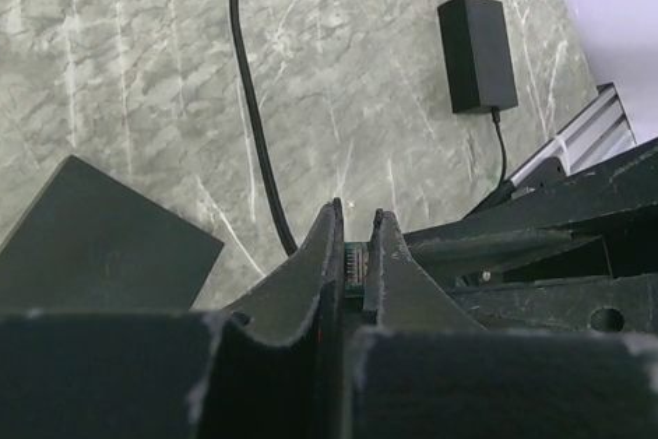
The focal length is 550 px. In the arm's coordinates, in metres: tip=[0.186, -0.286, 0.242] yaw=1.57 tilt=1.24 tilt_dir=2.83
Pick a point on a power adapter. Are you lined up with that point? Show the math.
Power adapter: pixel (471, 20)
Where the gripper would land if lowered vertically: (132, 252)
Gap right in the picture ≈ 0.259 m
Gap up in the picture ≈ 0.221 m
Picture right, in the arm's axes = (cos(yaw), sin(yaw)) = (cos(1.57), sin(1.57)) = (0.001, 1.000)
Picture up, in the arm's axes = (-sin(yaw), cos(yaw)) = (-1.000, 0.001)
Move = gap right × picture right + gap up × picture up = 0.259 × (0.001, 1.000) + 0.221 × (-1.000, 0.001) = (-0.221, 0.259) m
Target = tip + move = (0.186, -0.286) + (-0.221, 0.259) = (-0.035, -0.027) m
Length of the move = √((-0.221)² + 0.259²) = 0.340 m
Lined up (within 0.02 m)? 0.340 ≥ 0.02, so no
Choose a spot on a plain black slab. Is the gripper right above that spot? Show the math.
Plain black slab: pixel (92, 246)
Where the gripper would land if lowered vertically: (132, 252)
Gap right in the picture ≈ -0.021 m
Gap up in the picture ≈ 0.002 m
Picture right, in the arm's axes = (cos(yaw), sin(yaw)) = (cos(1.57), sin(1.57)) = (0.001, 1.000)
Picture up, in the arm's axes = (-sin(yaw), cos(yaw)) = (-1.000, 0.001)
Move = gap right × picture right + gap up × picture up = -0.021 × (0.001, 1.000) + 0.002 × (-1.000, 0.001) = (-0.002, -0.021) m
Target = tip + move = (0.186, -0.286) + (-0.002, -0.021) = (0.184, -0.307) m
Length of the move = √((-0.002)² + (-0.021)²) = 0.021 m
Lined up (within 0.02 m)? 0.021 ≥ 0.02, so no
